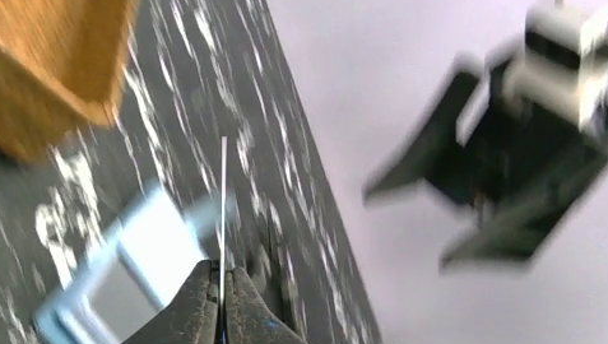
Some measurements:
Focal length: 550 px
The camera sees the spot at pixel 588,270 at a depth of 71cm.
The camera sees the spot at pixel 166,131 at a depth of 45cm.
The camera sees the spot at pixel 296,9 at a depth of 86cm.
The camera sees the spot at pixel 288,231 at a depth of 60cm.
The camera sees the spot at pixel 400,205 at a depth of 79cm.
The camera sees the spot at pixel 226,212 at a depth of 49cm.
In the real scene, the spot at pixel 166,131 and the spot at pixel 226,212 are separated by 9cm, point to point.
